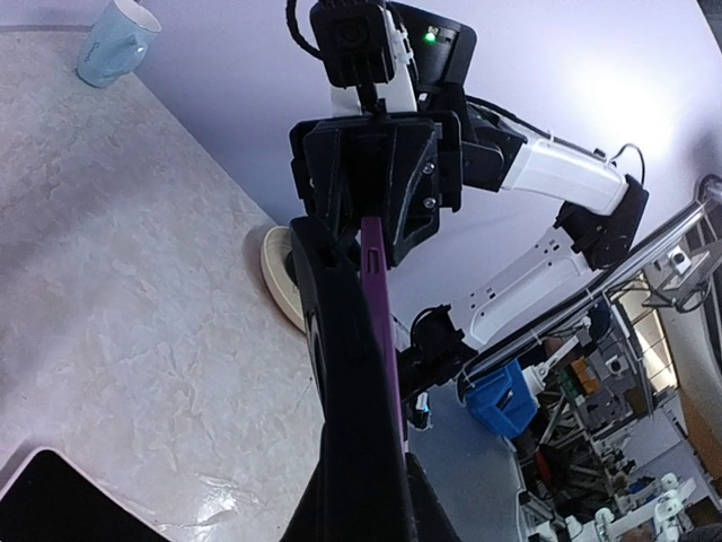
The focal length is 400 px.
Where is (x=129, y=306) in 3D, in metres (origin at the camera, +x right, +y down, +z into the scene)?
(-0.200, 0.030, 0.301)

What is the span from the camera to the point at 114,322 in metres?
0.279

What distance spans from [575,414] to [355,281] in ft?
13.605

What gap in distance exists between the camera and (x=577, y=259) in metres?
0.514

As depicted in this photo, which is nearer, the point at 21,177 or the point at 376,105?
the point at 376,105

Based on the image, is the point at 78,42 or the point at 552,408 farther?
the point at 552,408

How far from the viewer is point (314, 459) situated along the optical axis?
374mm

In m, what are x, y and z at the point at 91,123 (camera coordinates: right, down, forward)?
(-0.321, -0.176, 0.375)

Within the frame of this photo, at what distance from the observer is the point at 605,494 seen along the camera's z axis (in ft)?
8.384

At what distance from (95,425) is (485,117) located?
0.388 m

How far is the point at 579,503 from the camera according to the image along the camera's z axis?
2.698 meters

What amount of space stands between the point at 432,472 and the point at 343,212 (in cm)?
48.9

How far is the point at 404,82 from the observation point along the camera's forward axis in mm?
212

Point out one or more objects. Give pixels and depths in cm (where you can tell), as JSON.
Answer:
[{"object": "purple case", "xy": [380, 328]}, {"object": "black slab", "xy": [70, 507], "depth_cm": 15.9}, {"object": "pale blue cup", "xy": [113, 43], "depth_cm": 36.6}]

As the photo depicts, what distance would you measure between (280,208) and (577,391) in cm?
385.9

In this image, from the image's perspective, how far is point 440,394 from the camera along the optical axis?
0.748 meters

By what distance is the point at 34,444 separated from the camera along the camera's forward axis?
0.169 metres

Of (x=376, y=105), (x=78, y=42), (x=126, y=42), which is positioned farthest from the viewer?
(x=78, y=42)
